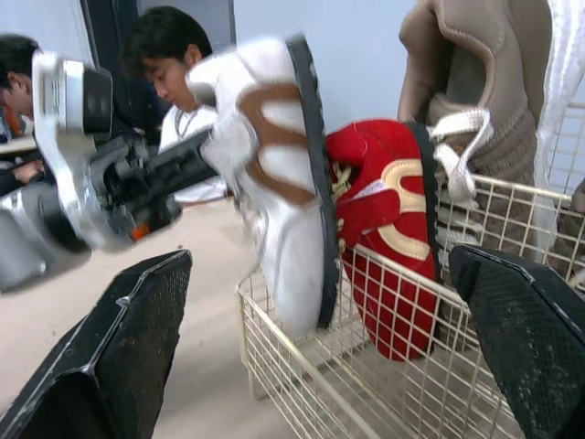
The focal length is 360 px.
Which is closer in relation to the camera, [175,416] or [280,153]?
[280,153]

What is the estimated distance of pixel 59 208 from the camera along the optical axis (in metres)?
0.207

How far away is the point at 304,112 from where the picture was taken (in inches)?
6.43

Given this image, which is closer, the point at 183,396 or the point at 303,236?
the point at 303,236

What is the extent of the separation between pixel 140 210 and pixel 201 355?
170 millimetres

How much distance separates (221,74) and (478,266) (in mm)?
135

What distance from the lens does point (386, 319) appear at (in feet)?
0.734

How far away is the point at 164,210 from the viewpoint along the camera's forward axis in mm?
215

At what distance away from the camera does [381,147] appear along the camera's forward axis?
0.646 feet

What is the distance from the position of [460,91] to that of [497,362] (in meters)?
0.205

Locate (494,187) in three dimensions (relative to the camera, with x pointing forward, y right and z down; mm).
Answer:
(211, 122, -21)

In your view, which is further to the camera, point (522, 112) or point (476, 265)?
point (522, 112)

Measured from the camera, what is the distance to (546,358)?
65mm

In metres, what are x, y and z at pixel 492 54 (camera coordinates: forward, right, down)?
(0.188, 0.107, -0.090)

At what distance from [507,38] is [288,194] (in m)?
0.146

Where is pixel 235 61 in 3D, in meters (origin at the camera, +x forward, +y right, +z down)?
(0.164, -0.026, -0.074)

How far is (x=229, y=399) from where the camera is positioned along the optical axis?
28.0 centimetres

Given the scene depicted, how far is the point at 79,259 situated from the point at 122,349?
19.3 centimetres

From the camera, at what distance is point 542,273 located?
0.237 feet

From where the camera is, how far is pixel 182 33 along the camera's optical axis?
886mm

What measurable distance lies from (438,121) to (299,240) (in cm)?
13.4

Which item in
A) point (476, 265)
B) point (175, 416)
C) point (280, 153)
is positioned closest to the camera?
point (476, 265)

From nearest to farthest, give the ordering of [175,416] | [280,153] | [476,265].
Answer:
[476,265], [280,153], [175,416]
